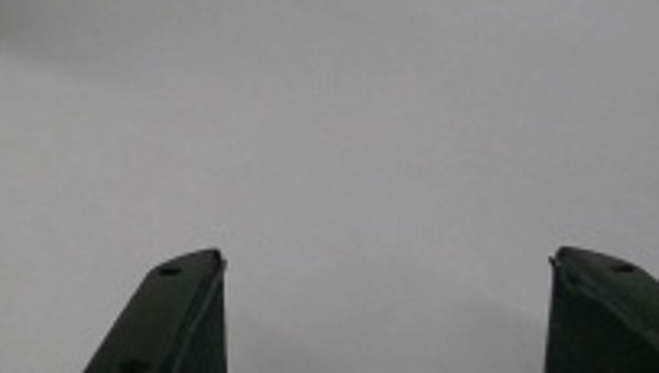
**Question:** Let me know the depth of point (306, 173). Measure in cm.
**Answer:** 17.0cm

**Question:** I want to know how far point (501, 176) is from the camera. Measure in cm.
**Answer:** 16.9cm

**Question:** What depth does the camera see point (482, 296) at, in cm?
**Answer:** 14.4cm

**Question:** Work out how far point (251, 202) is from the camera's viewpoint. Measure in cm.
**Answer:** 16.3cm

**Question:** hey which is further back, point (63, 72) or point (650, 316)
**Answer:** point (63, 72)

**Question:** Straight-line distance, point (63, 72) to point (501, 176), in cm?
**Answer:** 12.3cm

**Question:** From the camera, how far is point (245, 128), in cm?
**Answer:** 18.1cm

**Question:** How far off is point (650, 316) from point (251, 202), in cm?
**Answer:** 10.1cm

